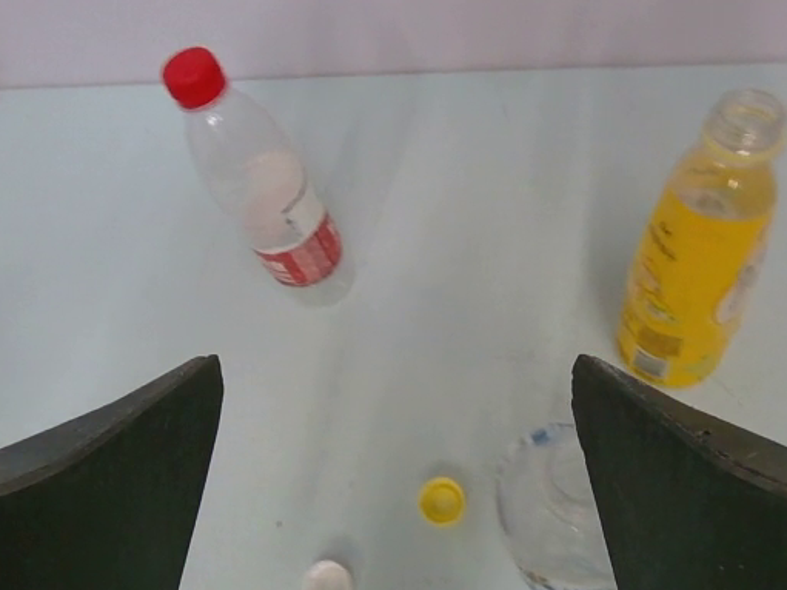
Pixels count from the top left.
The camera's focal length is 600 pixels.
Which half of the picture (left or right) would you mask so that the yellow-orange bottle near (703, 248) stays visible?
left
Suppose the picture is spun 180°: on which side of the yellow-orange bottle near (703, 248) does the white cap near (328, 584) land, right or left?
right
